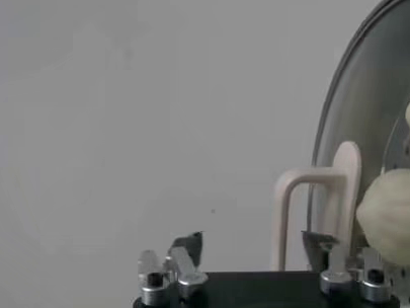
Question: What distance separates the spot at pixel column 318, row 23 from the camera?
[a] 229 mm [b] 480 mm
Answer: b

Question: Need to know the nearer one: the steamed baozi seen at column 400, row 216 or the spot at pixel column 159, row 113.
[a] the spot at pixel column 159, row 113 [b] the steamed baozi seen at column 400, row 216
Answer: b

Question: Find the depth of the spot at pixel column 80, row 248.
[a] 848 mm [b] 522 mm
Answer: b

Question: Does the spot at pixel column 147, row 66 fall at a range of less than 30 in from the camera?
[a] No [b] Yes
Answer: b

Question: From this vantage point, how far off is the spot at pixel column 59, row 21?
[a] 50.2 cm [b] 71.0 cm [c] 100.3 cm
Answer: a

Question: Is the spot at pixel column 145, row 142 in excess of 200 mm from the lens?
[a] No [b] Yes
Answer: b

